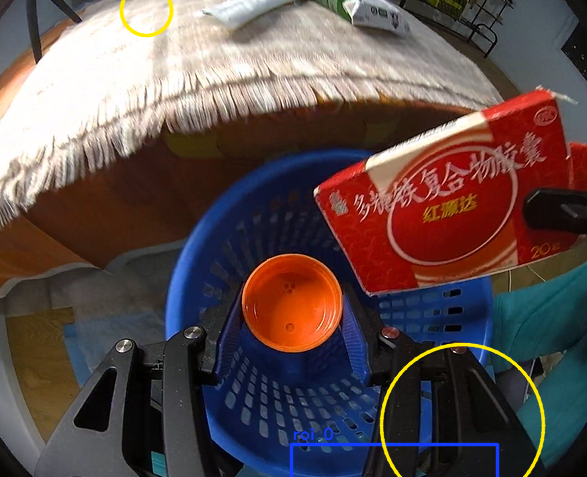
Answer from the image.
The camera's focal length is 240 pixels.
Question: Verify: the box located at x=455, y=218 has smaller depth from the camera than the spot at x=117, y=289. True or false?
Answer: True.

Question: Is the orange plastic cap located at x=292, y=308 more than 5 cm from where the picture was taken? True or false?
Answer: True.

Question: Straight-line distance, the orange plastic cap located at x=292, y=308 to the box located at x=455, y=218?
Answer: Approximately 8.7 cm.

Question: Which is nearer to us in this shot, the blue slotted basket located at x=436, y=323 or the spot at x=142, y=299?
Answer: The blue slotted basket located at x=436, y=323.

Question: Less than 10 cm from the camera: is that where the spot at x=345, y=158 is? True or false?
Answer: False.

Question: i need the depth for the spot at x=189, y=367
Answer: Approximately 6.0 cm.

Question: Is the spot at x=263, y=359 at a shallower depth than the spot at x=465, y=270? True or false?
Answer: False.

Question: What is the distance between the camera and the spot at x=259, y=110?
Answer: Approximately 11.1 cm.

